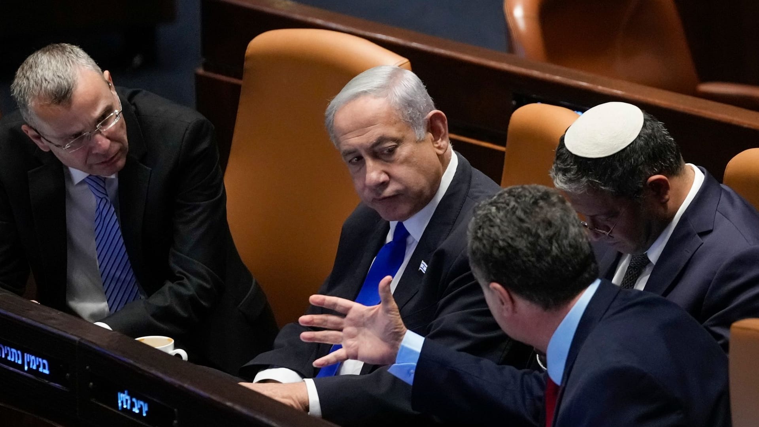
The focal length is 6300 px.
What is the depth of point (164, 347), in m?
10.969
